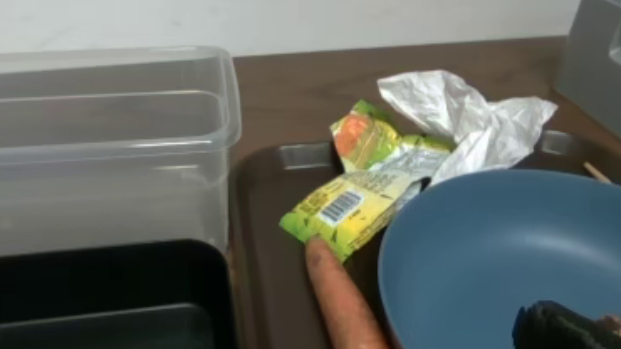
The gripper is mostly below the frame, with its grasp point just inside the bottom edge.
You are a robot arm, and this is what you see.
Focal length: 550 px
<question>Approach-axis distance from fingertips to the carrot at x=358, y=339, please. In centimetres, please. Leave out the unit.</question>
<answer>11.9</answer>
<question>Give the two-axis move, ignoring depth, that centers the gripper on the carrot at x=358, y=339. In centimetres, please. Leave out the unit. Positive means left and up.</question>
<answer>-4.7, -12.6</answer>
